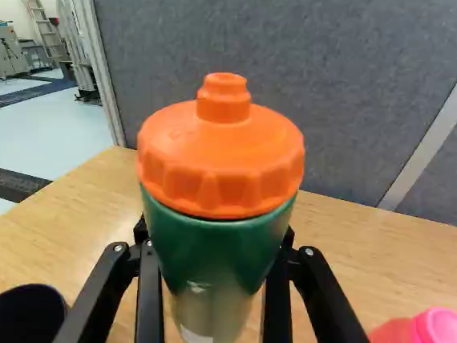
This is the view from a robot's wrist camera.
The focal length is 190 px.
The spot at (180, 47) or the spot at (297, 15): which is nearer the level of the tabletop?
the spot at (180, 47)
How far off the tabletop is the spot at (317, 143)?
13.4 cm
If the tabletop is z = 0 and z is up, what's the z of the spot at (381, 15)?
40.3 cm
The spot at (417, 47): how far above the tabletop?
35.9 cm
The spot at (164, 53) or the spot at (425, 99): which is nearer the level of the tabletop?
the spot at (425, 99)
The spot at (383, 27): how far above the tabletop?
38.5 cm
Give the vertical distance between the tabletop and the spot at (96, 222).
0.0 cm
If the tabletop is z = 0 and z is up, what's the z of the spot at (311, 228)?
0.0 cm
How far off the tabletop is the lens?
36.2 cm
